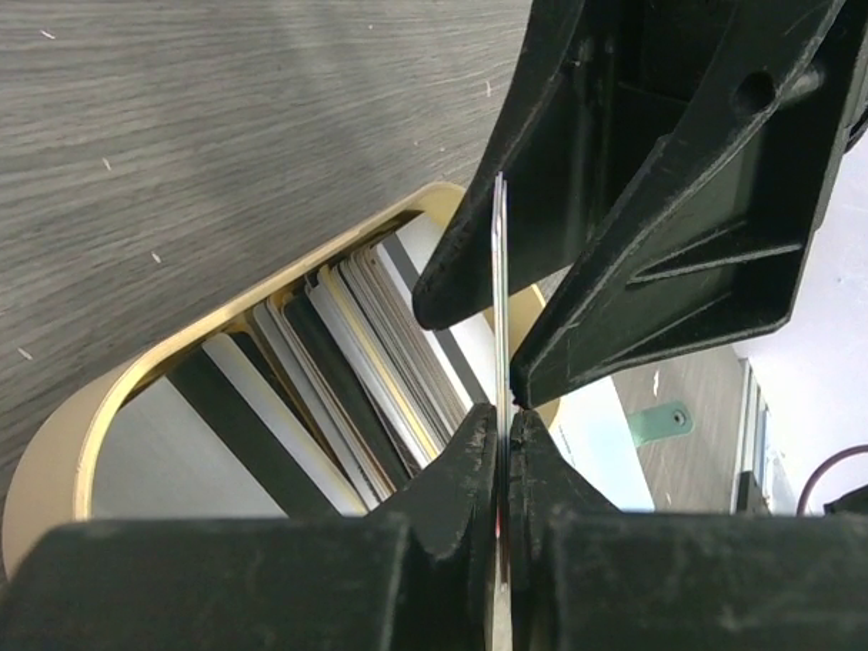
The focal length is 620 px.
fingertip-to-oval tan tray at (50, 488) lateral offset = Left 78 mm
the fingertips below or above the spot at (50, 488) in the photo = Above
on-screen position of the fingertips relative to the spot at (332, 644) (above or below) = Above
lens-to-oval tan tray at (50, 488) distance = 107 mm
